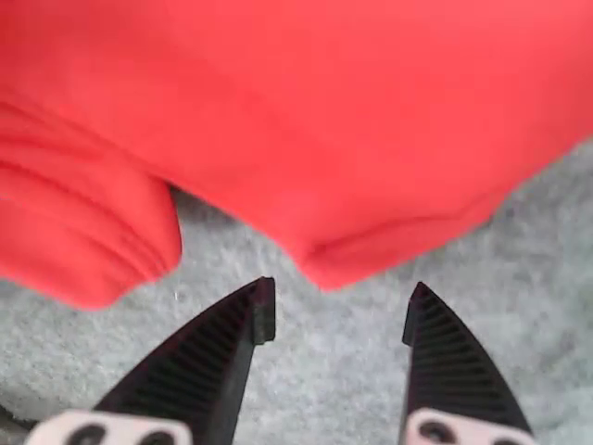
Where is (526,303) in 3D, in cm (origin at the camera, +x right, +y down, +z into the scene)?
(8.0, 2.9, 15.1)

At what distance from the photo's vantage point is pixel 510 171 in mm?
121

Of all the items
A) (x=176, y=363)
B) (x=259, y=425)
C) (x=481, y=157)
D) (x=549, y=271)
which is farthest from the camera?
(x=259, y=425)

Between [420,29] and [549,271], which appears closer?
[420,29]

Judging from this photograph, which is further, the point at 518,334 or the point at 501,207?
the point at 518,334

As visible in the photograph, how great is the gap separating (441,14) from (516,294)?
0.323 feet

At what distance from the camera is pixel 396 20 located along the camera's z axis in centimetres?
10.4

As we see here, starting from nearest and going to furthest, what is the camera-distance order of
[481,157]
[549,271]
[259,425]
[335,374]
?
[481,157], [549,271], [335,374], [259,425]

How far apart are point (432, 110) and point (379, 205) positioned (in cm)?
3.2

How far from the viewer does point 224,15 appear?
0.105m

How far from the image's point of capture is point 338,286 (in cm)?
13.9

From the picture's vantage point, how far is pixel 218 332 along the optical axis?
104 mm

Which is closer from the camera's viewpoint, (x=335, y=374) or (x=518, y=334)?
(x=518, y=334)

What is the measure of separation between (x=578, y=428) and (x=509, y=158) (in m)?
0.149

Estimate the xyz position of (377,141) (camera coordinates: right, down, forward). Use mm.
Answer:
(21, -24, 120)

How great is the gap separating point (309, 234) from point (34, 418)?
0.212 metres

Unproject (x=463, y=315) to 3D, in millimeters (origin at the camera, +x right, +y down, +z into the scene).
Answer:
(60, 35, 158)

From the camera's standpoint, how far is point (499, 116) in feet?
0.370

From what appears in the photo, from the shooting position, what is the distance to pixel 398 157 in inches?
4.75

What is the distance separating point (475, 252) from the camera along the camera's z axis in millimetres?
140

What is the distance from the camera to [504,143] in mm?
116

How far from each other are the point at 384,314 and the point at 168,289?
8.6cm

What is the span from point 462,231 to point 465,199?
1.2 cm
